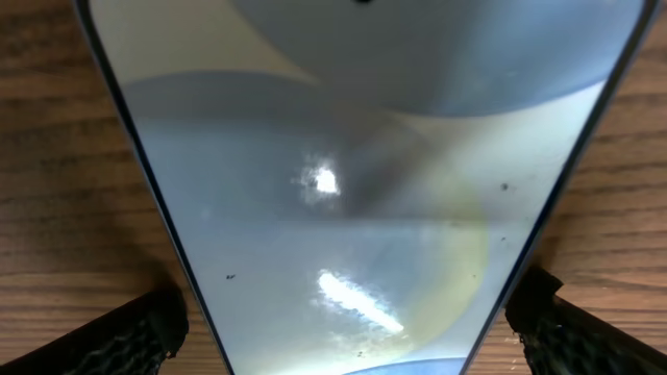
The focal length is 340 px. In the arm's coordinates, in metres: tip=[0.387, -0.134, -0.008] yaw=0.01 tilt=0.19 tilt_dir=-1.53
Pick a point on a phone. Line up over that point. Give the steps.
Phone: pixel (360, 131)
Spot straight below the gripper: (331, 308)
Error right in the image: about 0.006 m
Error up in the image: about 0.056 m
Image right, in the arm's axes = (cos(yaw), sin(yaw)) = (cos(0.01), sin(0.01)) = (1.000, 0.010)
Image up, in the arm's axes = (-sin(yaw), cos(yaw)) = (-0.010, 1.000)
Move = error right * image right + error up * image up = 0.006 * (1.000, 0.010) + 0.056 * (-0.010, 1.000) = (0.005, 0.056) m
Target = tip + move = (0.387, -0.134) + (0.005, 0.056) = (0.392, -0.078) m
Length of the move = sqrt(0.005^2 + 0.056^2) = 0.056 m
Lined up to begin with (within 0.02 m)? 0.056 >= 0.02, so no
